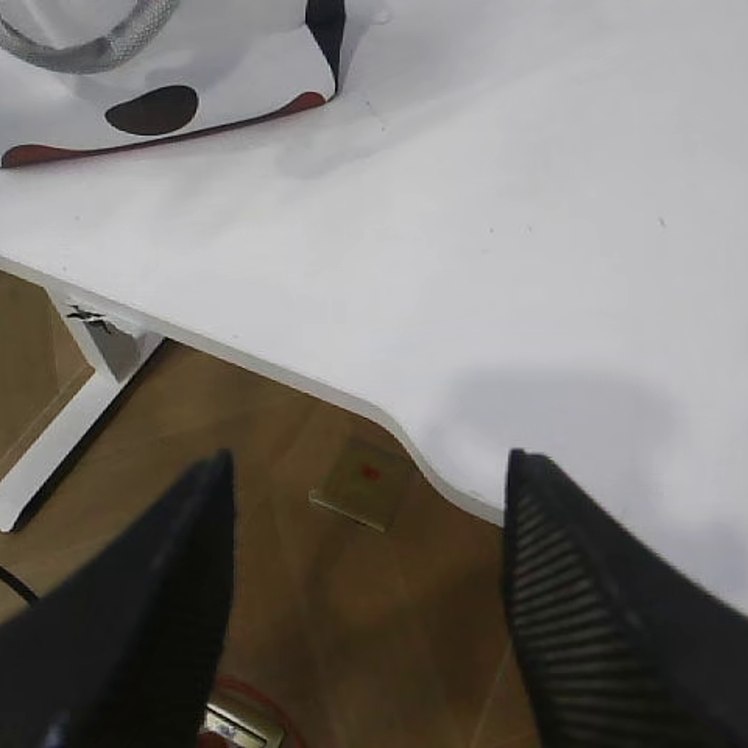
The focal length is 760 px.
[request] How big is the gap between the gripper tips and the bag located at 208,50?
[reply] 397 mm.
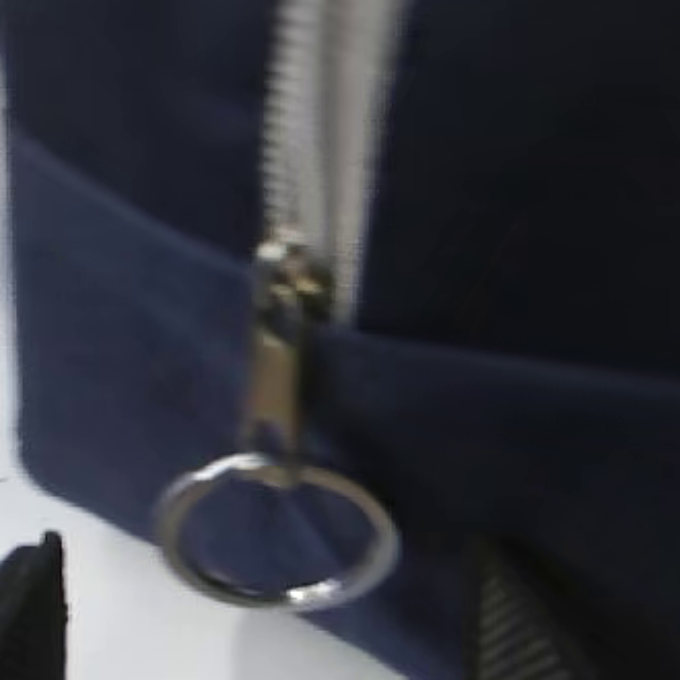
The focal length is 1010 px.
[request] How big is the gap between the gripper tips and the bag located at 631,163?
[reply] 64 mm.
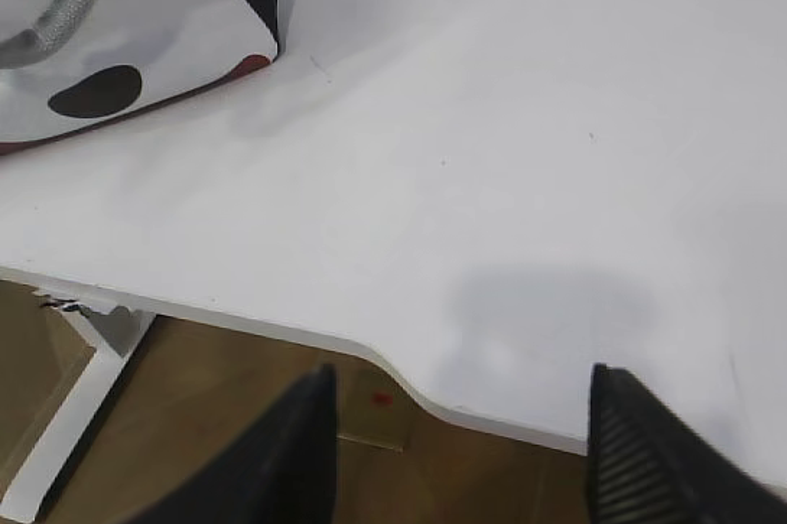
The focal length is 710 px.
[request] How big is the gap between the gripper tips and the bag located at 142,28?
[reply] 401 mm.
